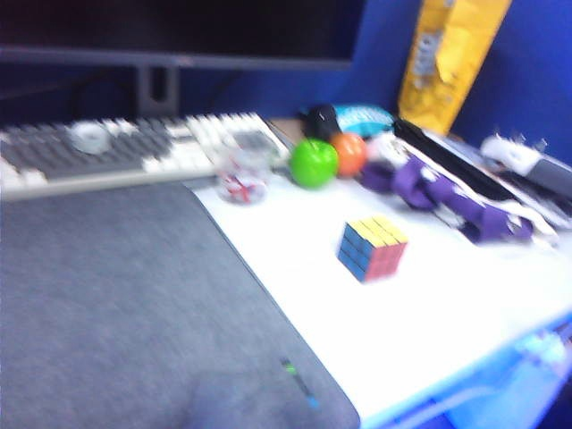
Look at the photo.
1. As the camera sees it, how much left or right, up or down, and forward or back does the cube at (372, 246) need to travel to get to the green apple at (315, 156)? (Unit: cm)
left 5.6, up 12.8, forward 17.8
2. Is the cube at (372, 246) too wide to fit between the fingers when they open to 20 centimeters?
Nope
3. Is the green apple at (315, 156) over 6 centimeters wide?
Yep
